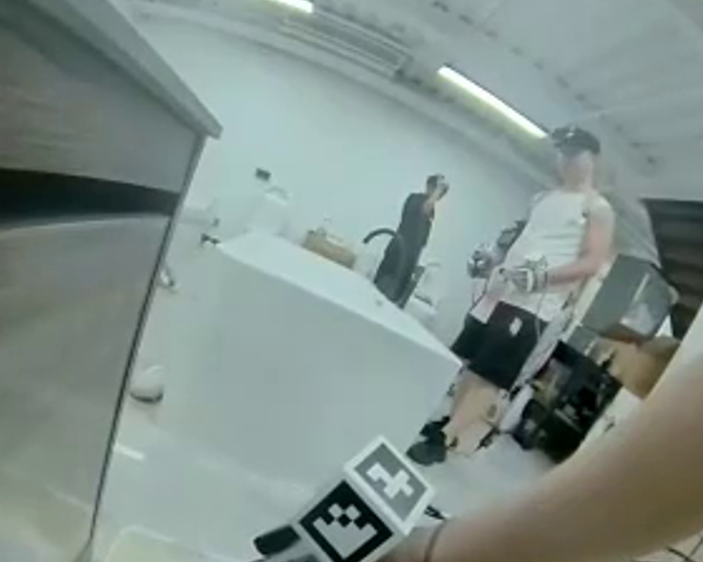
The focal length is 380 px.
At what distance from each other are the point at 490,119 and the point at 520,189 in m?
0.95

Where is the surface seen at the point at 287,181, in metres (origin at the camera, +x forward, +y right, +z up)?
(4.671, -0.742, 1.219)

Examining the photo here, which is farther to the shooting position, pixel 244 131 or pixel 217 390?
pixel 244 131

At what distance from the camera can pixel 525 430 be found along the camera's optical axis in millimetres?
3047

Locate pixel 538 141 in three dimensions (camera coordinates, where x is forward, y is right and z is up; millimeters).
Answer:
(4946, 2413, 1861)

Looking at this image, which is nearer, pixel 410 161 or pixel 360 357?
pixel 360 357

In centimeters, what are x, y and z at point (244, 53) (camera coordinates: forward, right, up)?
(426.5, -111.9, 272.0)

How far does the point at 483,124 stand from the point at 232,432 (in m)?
4.94

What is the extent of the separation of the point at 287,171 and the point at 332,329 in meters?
3.99

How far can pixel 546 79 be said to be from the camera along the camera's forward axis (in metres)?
3.67

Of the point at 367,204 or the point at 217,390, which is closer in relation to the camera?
the point at 217,390

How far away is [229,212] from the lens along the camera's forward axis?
15.154ft

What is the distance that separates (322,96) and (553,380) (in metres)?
3.87

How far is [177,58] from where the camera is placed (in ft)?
13.58

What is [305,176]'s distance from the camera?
184.81 inches

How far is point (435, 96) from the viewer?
4698 millimetres

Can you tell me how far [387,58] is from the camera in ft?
14.61

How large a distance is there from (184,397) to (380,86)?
4.55m

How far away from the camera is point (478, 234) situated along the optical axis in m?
5.07

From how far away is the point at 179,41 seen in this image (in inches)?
161.54

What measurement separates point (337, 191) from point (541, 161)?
104.79 inches
